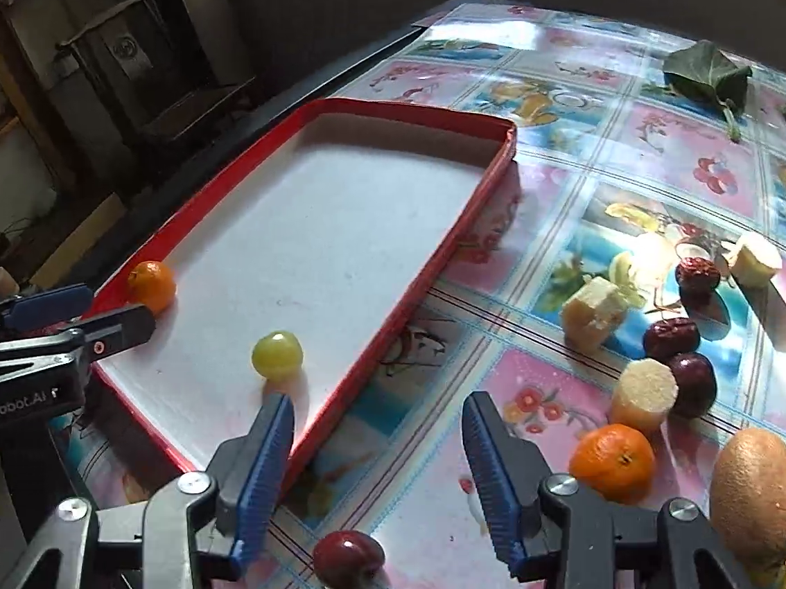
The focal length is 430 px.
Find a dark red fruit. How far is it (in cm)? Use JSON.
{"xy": [346, 561], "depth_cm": 13.6}
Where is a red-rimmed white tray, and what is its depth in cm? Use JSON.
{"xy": [400, 318], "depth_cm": 20.8}
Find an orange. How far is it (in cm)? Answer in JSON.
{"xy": [151, 286], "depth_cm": 25.8}
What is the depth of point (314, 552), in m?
0.145
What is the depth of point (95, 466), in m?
0.205
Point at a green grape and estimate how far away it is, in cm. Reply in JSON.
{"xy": [276, 355], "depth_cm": 20.3}
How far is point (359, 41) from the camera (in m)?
1.496
